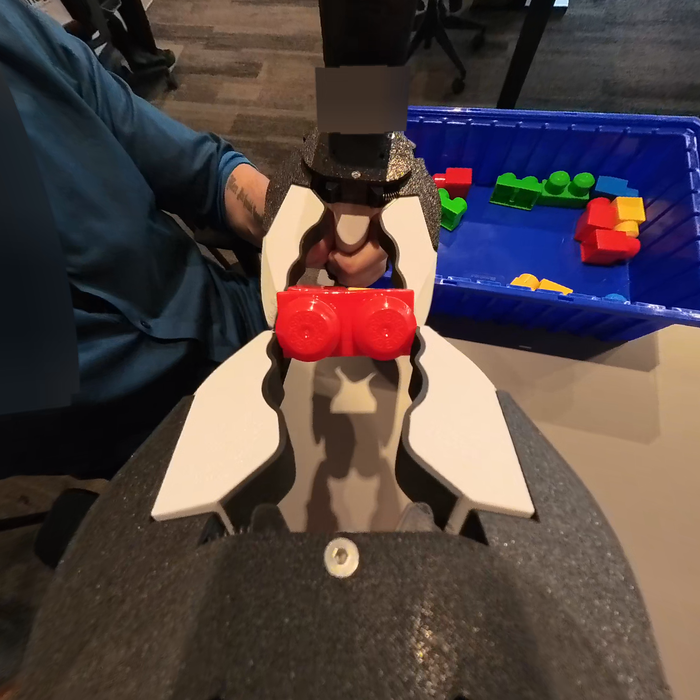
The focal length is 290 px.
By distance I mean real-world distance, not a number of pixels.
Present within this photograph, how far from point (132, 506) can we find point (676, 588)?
50.0 centimetres

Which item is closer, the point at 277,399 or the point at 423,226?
the point at 277,399

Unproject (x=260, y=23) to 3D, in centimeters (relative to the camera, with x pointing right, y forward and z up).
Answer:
(-63.4, 207.2, 230.6)

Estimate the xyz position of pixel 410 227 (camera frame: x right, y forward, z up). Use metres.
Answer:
(0.037, 0.178, 0.074)

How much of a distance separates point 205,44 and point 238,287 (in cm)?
263.8

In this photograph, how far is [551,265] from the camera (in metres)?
0.424

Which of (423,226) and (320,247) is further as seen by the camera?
(320,247)

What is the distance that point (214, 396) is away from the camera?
3.48 inches

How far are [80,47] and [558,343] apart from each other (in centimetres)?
65.5

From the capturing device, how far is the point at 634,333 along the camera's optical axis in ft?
1.157

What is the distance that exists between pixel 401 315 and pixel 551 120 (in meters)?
0.459

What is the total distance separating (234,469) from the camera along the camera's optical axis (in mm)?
68

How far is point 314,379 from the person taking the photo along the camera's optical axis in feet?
1.352

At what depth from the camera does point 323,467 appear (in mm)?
375

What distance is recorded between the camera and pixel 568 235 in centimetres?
43.5

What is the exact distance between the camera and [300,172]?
18.8 cm

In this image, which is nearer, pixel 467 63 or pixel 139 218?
pixel 139 218
